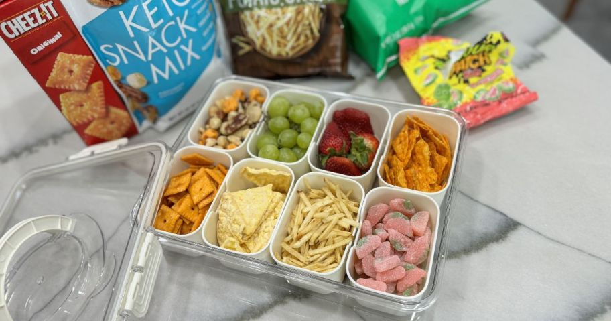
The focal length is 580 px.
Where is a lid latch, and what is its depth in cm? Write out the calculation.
Position in the image: (143, 277)
Edge pixels: (133, 315), (153, 234)
Size in the image = √((153 − 133)² + (315 − 234)²) = 83 px
True size ≈ 6.8 cm
Distance = focal length × true size ÷ size in the image = 580 × 6.8 ÷ 83 = 47.5 cm
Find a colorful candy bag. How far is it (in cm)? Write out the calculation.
Position in the image: (465, 75)
Edge pixels: (400, 53), (536, 98)
Size in the image = √((536 − 400)² + (98 − 53)²) = 143 px
True size ≈ 15.2 cm
Distance = focal length × true size ÷ size in the image = 580 × 15.2 ÷ 143 = 61.7 cm
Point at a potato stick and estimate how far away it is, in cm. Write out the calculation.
Position in the image: (331, 246)
Edge pixels: (309, 254), (352, 239)
Size in the image = √((352 − 309)² + (254 − 239)²) = 46 px
True size ≈ 3.7 cm
Distance = focal length × true size ÷ size in the image = 580 × 3.7 ÷ 46 = 46.7 cm
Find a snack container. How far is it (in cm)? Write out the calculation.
Position in the image: (419, 206)
Edge pixels: (380, 310), (407, 191)
Size in the image = √((407 − 380)² + (310 − 191)²) = 122 px
True size ≈ 10.6 cm
Distance = focal length × true size ÷ size in the image = 580 × 10.6 ÷ 122 = 50.4 cm
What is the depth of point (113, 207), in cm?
56.4
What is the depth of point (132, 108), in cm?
61.0
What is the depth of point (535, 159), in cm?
57.4
